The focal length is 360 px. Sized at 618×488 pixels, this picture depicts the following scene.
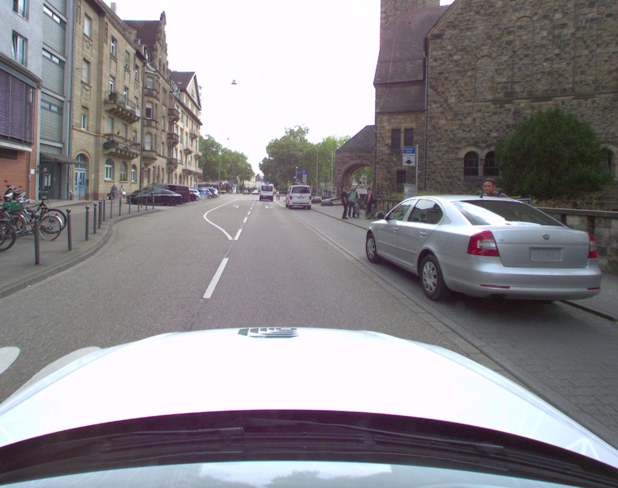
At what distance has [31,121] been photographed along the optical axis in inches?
711

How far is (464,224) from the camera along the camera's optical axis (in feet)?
15.9

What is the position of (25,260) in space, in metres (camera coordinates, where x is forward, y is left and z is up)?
(6.36, 5.43, -0.34)

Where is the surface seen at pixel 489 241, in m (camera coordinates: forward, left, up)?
(4.45, -2.00, 0.06)

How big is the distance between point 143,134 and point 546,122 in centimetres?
3673

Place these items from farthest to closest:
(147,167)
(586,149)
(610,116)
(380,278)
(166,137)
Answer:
(166,137), (147,167), (610,116), (586,149), (380,278)

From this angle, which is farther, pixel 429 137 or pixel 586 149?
pixel 429 137

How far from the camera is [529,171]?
1870cm

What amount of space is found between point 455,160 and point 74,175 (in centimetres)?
2594

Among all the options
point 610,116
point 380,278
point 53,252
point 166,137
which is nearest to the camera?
point 380,278

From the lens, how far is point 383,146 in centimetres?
2484

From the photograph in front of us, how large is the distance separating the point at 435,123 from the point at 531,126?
4.71 m

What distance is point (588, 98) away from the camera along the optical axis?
19.5m

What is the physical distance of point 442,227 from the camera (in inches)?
201

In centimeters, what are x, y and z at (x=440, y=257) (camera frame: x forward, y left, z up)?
(511, -169, -14)

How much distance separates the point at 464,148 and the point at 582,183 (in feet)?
18.3

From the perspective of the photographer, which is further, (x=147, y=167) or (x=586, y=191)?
(x=147, y=167)

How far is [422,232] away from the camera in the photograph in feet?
18.4

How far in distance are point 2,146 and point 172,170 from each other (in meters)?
36.3

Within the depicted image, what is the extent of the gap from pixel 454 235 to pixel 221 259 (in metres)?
4.68

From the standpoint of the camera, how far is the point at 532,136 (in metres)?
18.0

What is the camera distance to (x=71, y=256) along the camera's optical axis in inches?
276
